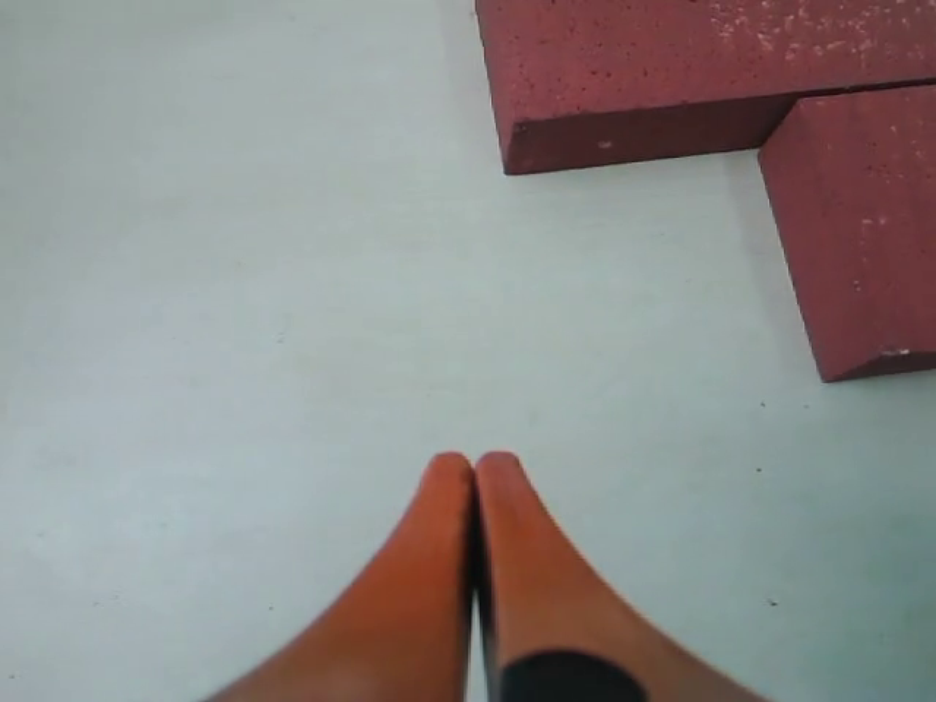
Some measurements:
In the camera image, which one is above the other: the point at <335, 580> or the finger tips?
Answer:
The finger tips.
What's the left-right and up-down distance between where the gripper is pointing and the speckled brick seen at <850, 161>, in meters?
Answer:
Right by 0.164m, up by 0.025m.
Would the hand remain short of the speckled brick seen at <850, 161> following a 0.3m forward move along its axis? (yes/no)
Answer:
No.
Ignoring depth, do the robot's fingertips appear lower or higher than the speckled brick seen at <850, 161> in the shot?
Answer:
Lower.
